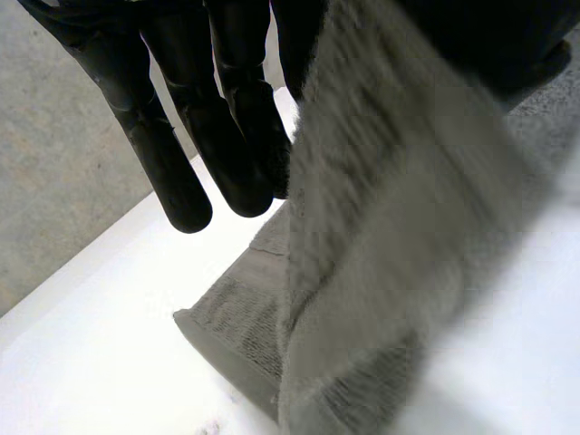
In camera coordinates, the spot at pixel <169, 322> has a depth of 35.6 centimeters.
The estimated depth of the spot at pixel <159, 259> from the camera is 47.8 centimeters.
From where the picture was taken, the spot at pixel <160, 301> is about 39.5 centimeters away.
